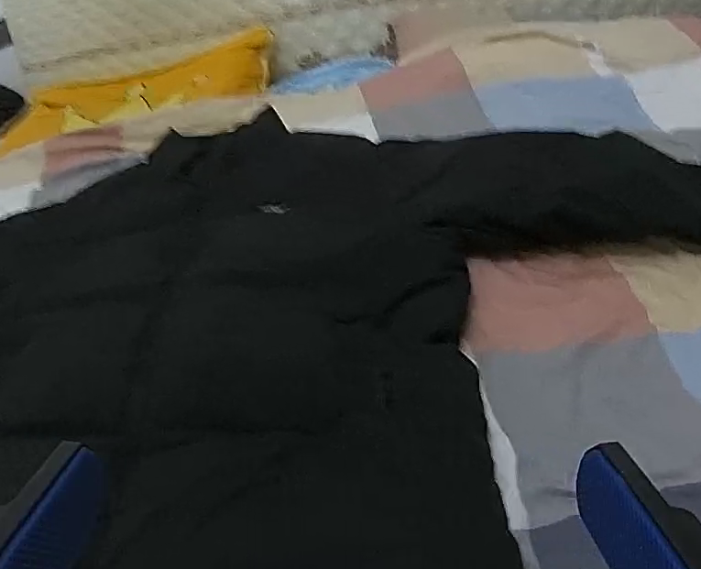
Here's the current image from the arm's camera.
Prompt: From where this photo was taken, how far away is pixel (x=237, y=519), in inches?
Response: 13.3 in

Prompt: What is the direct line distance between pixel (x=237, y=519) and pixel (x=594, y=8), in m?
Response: 1.200 m

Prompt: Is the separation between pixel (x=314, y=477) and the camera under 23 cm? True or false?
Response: False

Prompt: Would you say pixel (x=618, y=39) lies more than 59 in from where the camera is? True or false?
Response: False

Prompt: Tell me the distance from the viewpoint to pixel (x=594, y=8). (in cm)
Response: 104.9 cm

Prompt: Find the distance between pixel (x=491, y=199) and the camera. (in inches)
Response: 22.0 in

